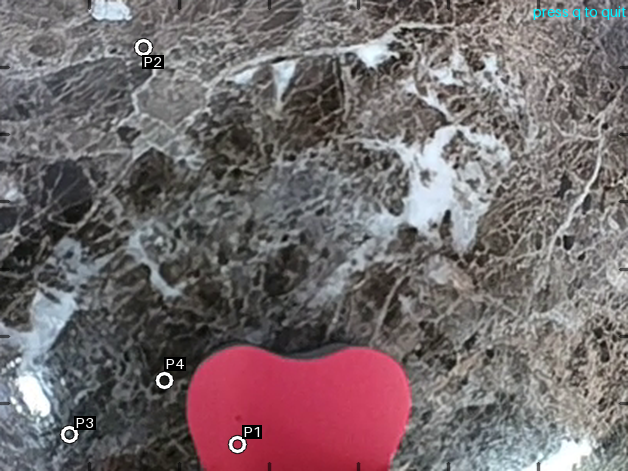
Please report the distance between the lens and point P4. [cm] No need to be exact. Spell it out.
ten centimetres
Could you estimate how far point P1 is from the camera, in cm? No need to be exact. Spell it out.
eight centimetres
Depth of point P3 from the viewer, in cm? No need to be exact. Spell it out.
ten centimetres
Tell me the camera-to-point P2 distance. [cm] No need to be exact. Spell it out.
eleven centimetres
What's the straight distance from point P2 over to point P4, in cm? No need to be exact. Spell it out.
seven centimetres
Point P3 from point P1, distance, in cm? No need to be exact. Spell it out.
four centimetres
